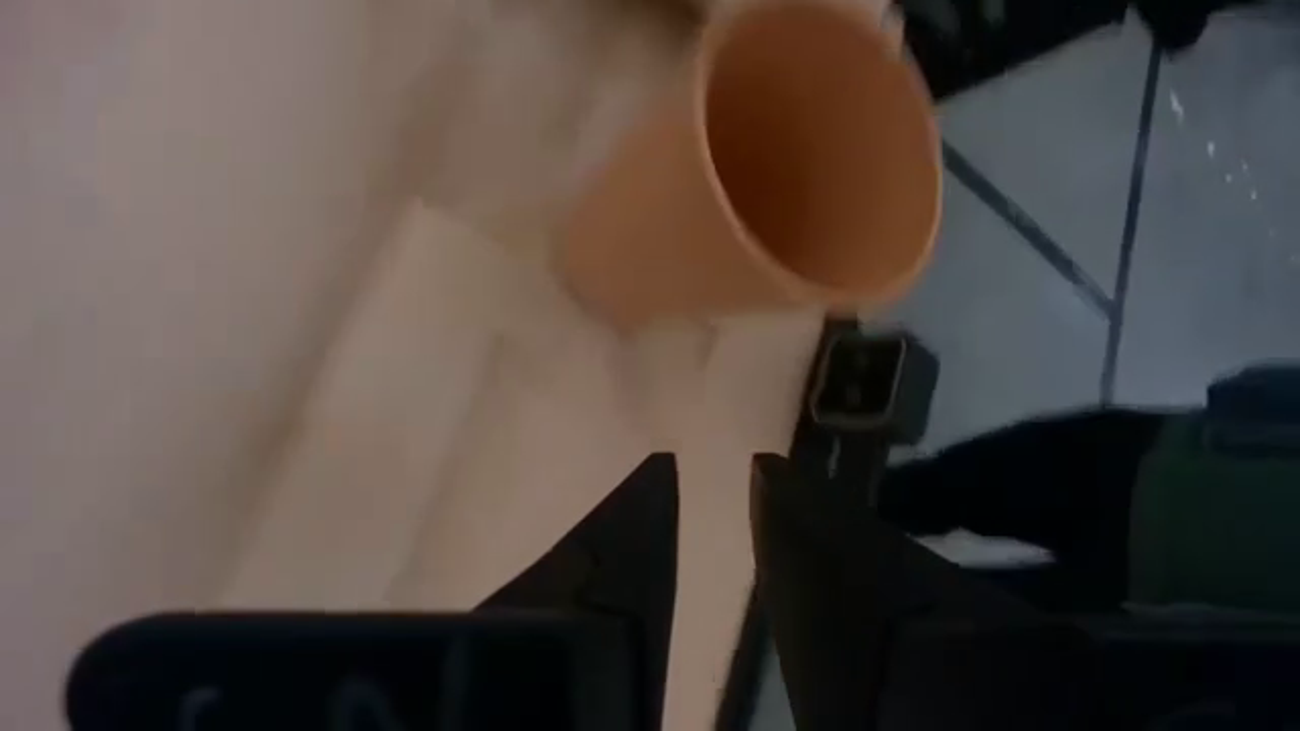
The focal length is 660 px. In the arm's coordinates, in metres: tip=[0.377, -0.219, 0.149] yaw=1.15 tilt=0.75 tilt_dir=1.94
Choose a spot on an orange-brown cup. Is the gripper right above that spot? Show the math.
Orange-brown cup: at (760, 202)
Spot straight below the gripper: (457, 480)
Error right in the image ≈ 0.080 m
Error up in the image ≈ 0.096 m
Image right, in the arm's axes = (cos(yaw), sin(yaw)) = (cos(1.15), sin(1.15)) = (0.408, 0.913)
Image up, in the arm's axes = (-sin(yaw), cos(yaw)) = (-0.913, 0.408)
Move = error right * image right + error up * image up = 0.080 * (0.408, 0.913) + 0.096 * (-0.913, 0.408) = (-0.055, 0.112) m
Target = tip + move = (0.377, -0.219) + (-0.055, 0.112) = (0.322, -0.107) m
Length of the move = sqrt((-0.055)^2 + 0.112^2) = 0.125 m
Lined up (within 0.02 m)? 0.125 >= 0.02, so no
